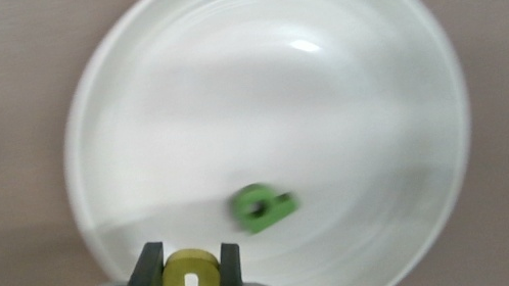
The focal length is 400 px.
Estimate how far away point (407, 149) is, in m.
0.214
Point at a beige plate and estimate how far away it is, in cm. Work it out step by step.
Position in the image: (380, 82)
Endpoints: (75, 93), (467, 151)
Size in pixels = √((467 - 75)² + (151 - 93)²) = 396 px
Real size ≈ 19.6 cm
Depth = focal length × real size / size in pixels = 400 × 19.6 / 396 = 19.8 cm
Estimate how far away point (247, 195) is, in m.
0.212
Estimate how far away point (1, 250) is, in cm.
21.4
